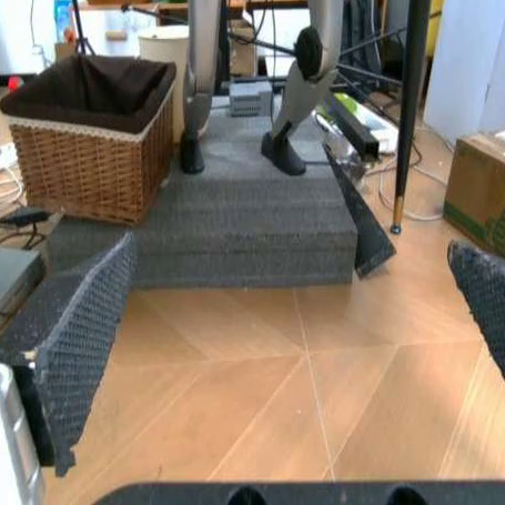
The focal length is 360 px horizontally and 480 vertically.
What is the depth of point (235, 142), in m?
1.296
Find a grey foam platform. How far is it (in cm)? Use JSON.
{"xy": [238, 224], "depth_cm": 90.5}
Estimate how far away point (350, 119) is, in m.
1.377
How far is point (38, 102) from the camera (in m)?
0.895
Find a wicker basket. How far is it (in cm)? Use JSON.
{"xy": [82, 171], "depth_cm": 85.5}
